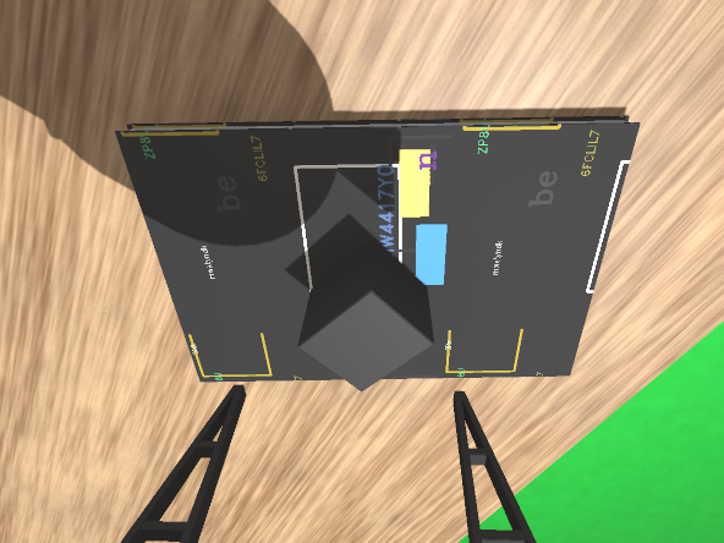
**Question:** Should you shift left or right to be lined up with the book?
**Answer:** right

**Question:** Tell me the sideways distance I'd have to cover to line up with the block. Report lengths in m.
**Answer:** right 0.003

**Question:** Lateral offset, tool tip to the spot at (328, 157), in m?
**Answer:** left 0.013

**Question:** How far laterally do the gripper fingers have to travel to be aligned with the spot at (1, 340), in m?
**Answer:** left 0.197

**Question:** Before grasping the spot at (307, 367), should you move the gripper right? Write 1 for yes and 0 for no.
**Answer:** 0

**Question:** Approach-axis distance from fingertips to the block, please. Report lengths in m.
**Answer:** 0.040

